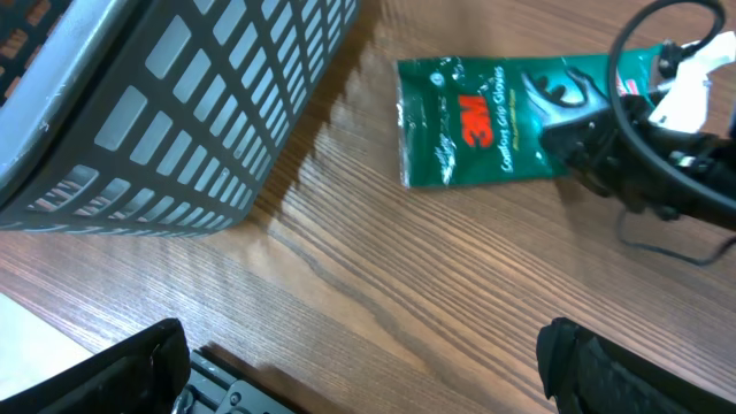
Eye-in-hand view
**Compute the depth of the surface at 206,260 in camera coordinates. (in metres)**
approx. 0.377 metres

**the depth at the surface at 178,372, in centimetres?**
approx. 9.2 centimetres

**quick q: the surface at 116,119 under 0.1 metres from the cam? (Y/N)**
N

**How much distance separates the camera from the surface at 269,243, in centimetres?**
approx. 37.9 centimetres

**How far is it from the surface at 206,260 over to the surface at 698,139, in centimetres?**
approx. 42.5 centimetres

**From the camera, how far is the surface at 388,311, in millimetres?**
approx. 362 millimetres

